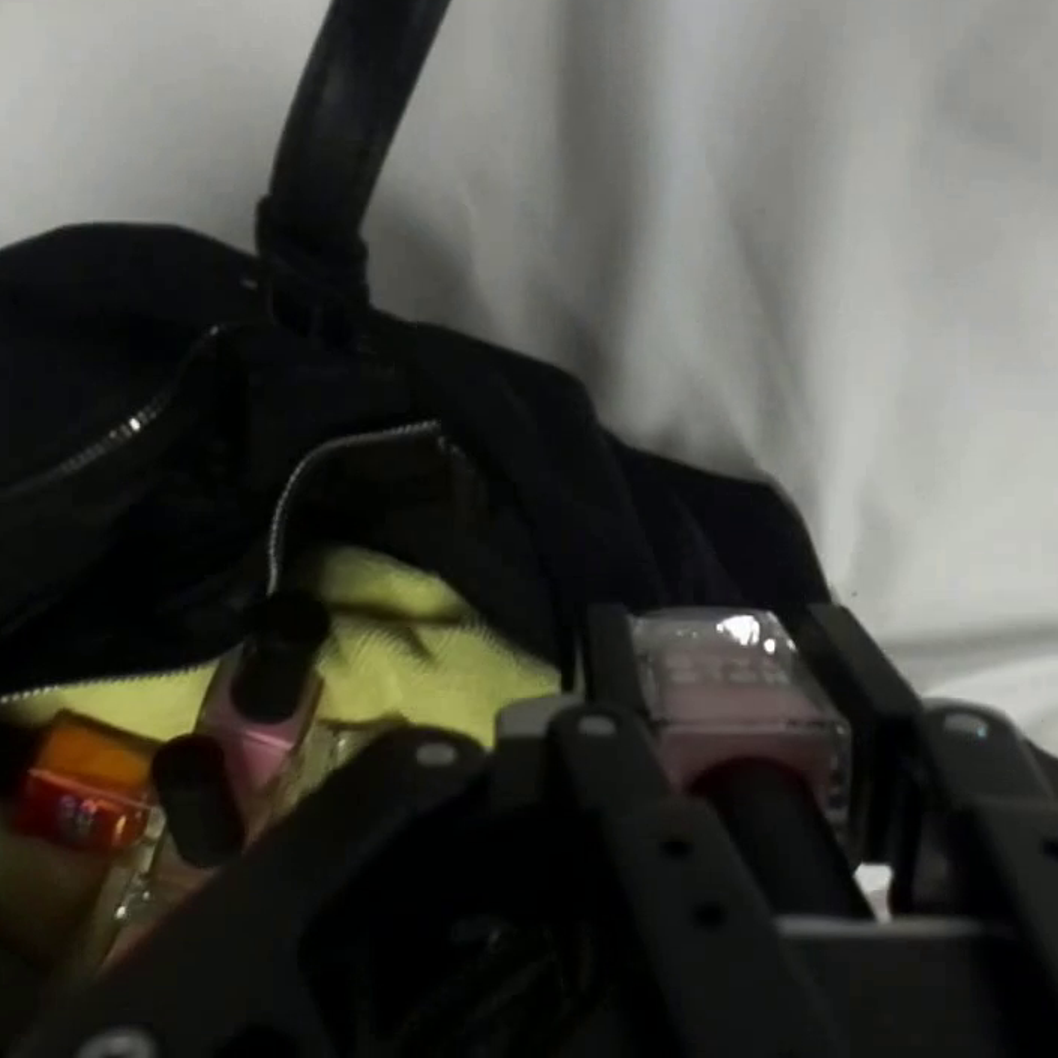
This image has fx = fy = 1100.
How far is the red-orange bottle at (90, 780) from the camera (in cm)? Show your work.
Real size ≈ 3.3 cm
Edge pixels: (67, 846), (109, 730)
Size in pixels = √((109 - 67)² + (846 - 730)²) = 123 px
Depth = focal length × real size / size in pixels = 1100 × 3.3 / 123 = 29.5 cm
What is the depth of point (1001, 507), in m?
0.309
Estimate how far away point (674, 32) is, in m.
0.260
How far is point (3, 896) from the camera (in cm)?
31.4
